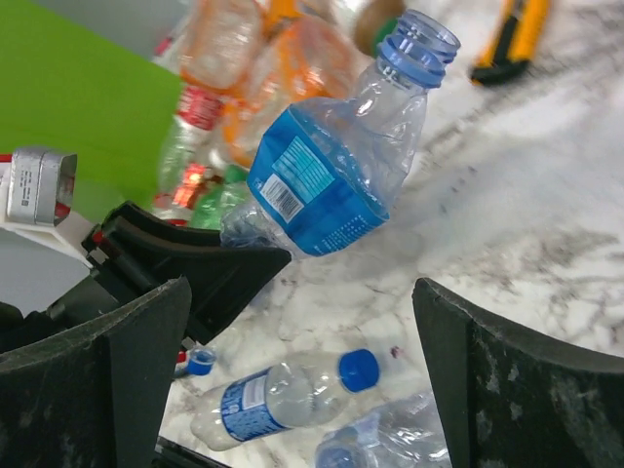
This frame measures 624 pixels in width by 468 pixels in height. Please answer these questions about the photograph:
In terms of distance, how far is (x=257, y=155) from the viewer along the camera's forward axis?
0.236 meters

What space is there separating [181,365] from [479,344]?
0.502m

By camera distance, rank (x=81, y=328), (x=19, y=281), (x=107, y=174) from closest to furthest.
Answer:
(x=81, y=328) → (x=107, y=174) → (x=19, y=281)

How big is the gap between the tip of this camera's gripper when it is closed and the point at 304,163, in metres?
0.091

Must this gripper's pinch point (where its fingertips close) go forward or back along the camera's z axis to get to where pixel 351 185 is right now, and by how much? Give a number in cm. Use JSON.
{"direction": "forward", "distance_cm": 6.1}

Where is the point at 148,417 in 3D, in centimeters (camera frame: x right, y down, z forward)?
(-5.0, 5.4, 11.3)

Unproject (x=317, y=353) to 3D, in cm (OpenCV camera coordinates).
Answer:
(0.2, 10.9, 35.9)

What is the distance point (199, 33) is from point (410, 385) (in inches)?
15.14

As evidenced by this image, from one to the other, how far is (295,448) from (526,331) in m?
0.348

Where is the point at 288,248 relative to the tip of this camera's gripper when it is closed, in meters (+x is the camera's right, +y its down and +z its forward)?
(-0.013, -0.011, 0.124)

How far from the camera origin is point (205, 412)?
1.300 ft

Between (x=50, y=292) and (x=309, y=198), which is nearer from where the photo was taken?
(x=309, y=198)

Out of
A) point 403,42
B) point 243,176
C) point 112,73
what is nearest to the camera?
point 403,42

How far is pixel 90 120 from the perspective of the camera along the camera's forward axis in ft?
1.743

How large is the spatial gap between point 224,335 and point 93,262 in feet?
0.928

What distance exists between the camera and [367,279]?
33.9cm

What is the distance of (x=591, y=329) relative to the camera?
0.220 m

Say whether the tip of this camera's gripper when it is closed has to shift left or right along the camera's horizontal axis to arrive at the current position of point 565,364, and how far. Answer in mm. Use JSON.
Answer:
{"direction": "right", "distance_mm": 48}

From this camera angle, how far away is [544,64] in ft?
0.839

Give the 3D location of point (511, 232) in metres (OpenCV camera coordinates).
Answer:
(0.133, -0.003, 0.258)

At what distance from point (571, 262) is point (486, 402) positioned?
0.189m

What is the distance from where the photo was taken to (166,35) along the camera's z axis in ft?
2.499

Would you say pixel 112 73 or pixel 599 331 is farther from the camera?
pixel 112 73

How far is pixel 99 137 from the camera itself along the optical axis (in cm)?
53.6

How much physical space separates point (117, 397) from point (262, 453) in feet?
1.208

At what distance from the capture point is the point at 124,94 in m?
0.581

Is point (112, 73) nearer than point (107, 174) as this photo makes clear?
No
